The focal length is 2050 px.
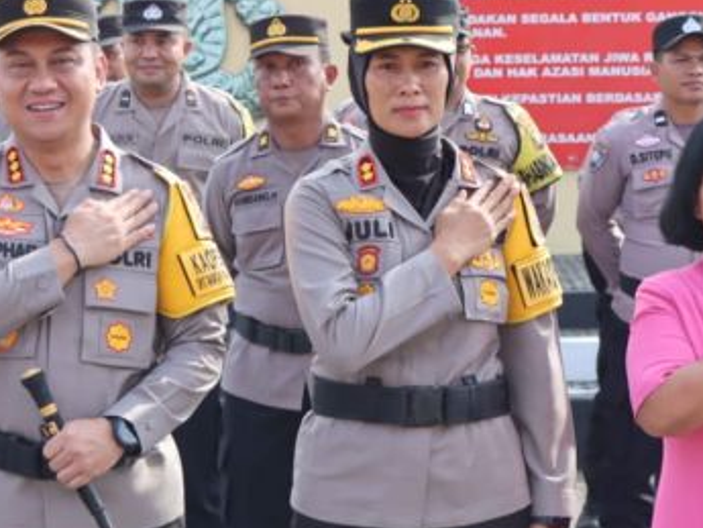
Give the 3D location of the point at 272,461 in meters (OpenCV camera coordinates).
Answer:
(-0.23, 0.58, 5.98)

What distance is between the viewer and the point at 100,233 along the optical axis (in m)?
4.05

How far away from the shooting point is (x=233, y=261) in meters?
6.36

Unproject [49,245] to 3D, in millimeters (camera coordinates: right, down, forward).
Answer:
(-599, -36, 4057)

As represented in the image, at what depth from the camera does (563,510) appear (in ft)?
14.1

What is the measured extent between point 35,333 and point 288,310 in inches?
81.3

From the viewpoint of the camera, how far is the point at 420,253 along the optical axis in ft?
13.8

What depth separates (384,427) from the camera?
4.30m

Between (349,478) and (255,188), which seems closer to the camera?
(349,478)

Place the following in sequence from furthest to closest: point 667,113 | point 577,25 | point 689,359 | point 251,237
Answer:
point 577,25
point 667,113
point 251,237
point 689,359

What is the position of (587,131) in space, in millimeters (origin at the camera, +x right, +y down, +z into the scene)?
(1430, -806, 12649)

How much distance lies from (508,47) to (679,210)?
27.7 feet

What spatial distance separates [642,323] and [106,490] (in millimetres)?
1116

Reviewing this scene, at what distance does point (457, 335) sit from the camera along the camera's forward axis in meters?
4.29

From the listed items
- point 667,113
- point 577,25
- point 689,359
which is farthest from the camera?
point 577,25

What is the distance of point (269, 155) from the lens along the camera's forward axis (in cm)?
632

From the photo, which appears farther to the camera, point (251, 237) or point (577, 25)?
point (577, 25)

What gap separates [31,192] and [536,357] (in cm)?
111

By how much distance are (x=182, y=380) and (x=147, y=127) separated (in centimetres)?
340

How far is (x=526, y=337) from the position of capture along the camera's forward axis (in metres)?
4.34

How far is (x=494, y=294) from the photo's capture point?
14.0 ft

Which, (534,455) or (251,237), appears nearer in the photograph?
(534,455)

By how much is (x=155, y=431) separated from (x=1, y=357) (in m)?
0.35
